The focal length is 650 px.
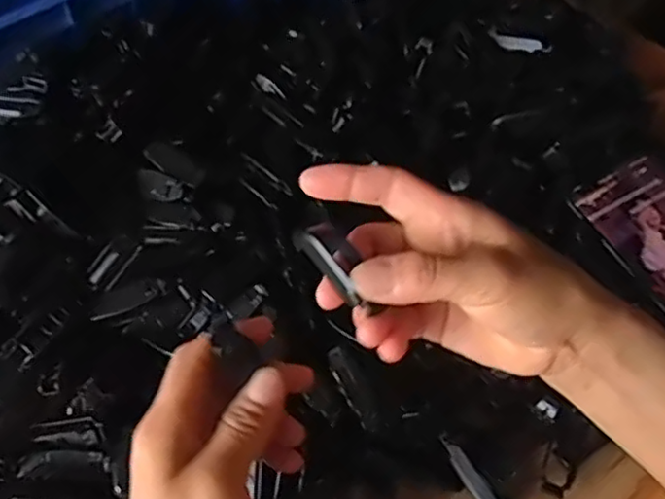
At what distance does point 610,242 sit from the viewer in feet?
1.414

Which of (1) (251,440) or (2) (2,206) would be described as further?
(2) (2,206)

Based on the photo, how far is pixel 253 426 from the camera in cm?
26.5

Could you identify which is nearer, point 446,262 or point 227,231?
point 446,262

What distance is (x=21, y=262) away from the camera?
37.4 cm

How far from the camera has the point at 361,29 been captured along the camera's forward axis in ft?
1.678

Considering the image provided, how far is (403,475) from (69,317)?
210 millimetres

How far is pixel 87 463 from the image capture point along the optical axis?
1.142 feet

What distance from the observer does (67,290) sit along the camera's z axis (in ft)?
1.234

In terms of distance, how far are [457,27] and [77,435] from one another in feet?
1.348

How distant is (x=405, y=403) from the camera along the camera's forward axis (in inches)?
14.42

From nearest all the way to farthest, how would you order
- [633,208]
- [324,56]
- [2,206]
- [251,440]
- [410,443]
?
[251,440] < [410,443] < [2,206] < [633,208] < [324,56]

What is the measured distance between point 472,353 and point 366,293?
0.069m

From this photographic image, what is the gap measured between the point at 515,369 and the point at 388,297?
2.97 inches

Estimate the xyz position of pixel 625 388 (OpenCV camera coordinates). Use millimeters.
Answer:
(133, 63, 297)

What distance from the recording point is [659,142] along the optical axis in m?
0.495

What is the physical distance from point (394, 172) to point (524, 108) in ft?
0.723

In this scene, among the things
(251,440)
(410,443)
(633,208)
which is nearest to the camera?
(251,440)

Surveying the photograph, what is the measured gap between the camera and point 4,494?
336 mm

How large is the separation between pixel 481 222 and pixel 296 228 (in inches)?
5.56

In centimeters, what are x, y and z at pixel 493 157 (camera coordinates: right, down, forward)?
(11.3, -6.5, 46.5)

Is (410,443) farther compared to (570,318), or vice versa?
(410,443)

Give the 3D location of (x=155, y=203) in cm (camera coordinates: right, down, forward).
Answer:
(-11.2, -2.9, 41.2)
